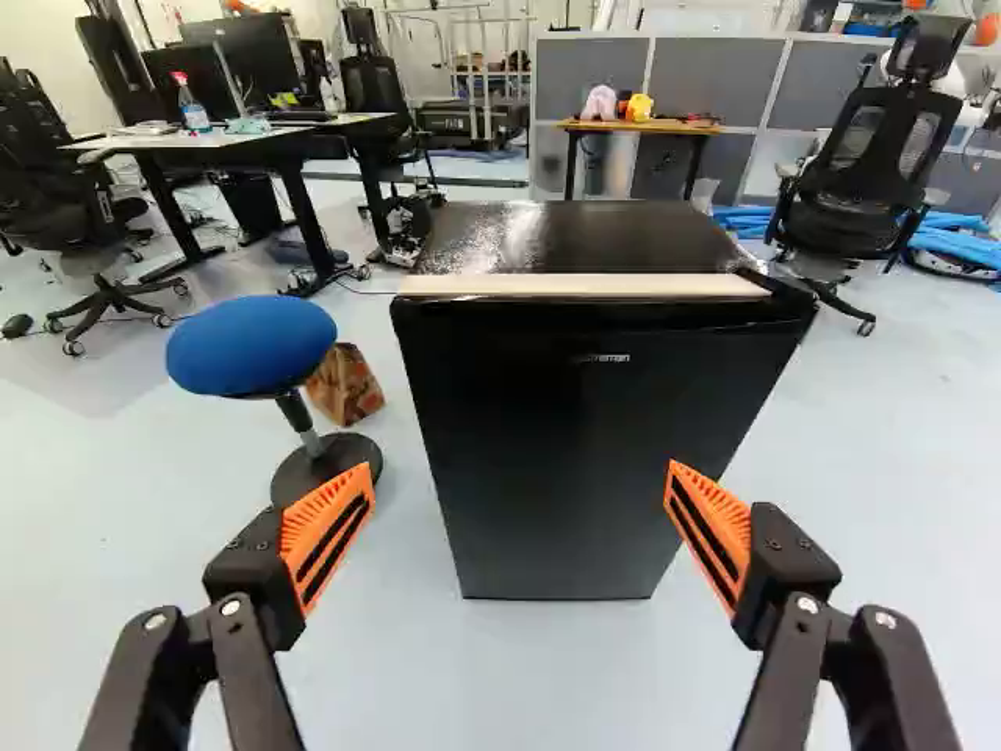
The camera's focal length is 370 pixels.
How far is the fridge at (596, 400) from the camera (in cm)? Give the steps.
True span ≈ 45.0 cm
Edge pixels: (413, 400), (765, 400)
Apparent span = 765 − 413 = 352 px
Depth = focal length × true span / apparent span = 370 × 45.0 / 352 = 47.3 cm
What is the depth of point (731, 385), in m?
0.460
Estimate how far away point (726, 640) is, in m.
0.834
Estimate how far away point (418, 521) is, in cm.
106.5
